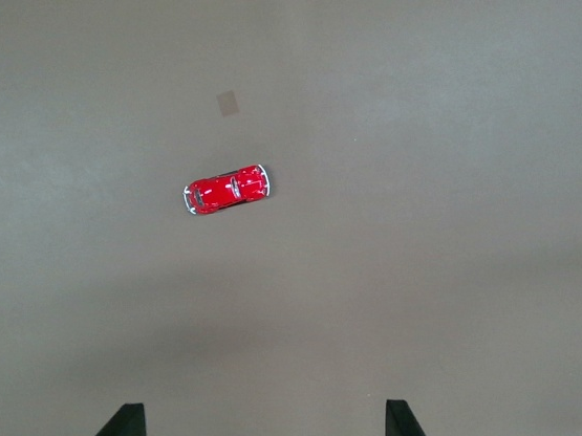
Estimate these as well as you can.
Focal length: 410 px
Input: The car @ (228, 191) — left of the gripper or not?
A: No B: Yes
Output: B
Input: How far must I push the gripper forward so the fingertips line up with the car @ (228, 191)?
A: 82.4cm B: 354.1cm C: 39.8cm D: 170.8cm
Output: C
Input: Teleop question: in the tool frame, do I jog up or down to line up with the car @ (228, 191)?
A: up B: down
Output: A
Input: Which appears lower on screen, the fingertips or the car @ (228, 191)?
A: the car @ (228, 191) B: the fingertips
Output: B
